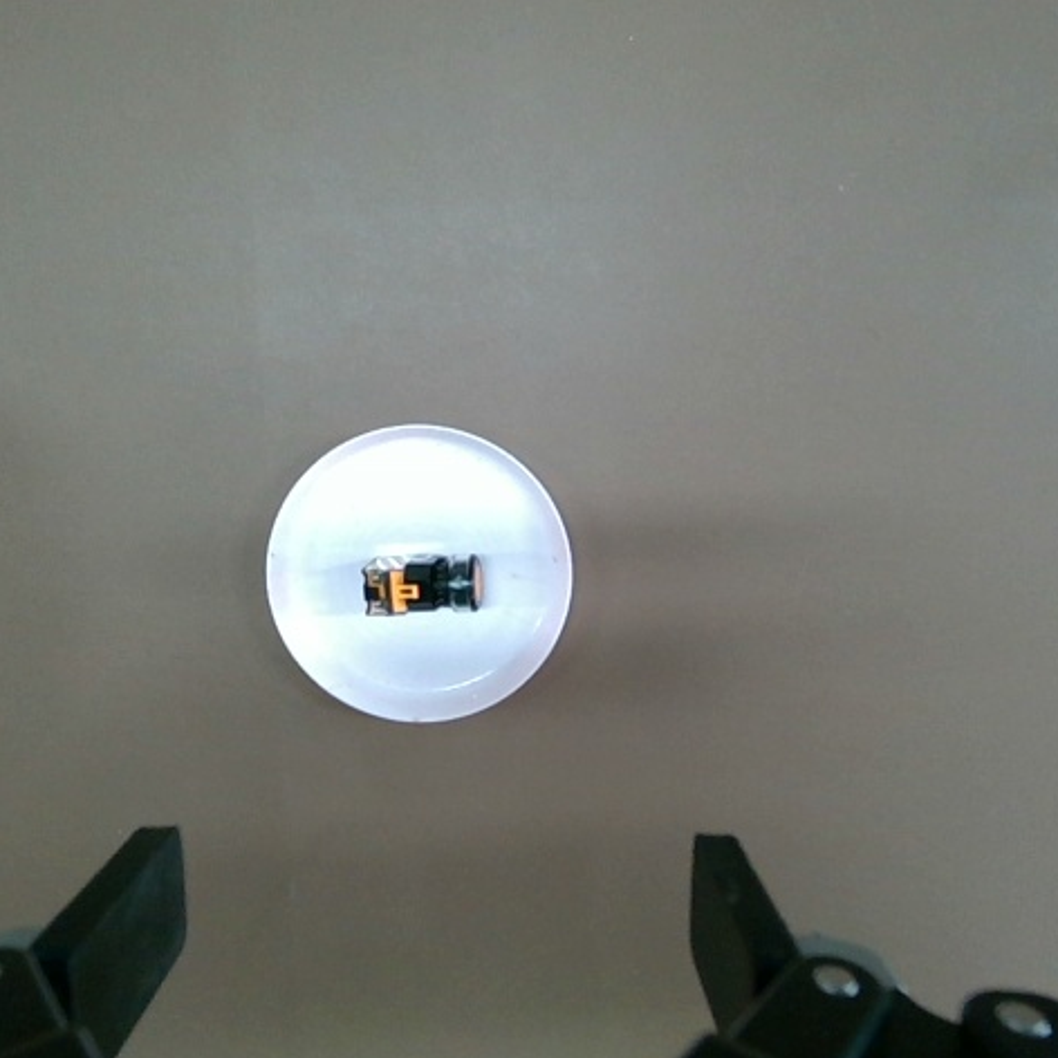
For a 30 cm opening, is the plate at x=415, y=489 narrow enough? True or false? true
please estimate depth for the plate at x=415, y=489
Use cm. 53.1
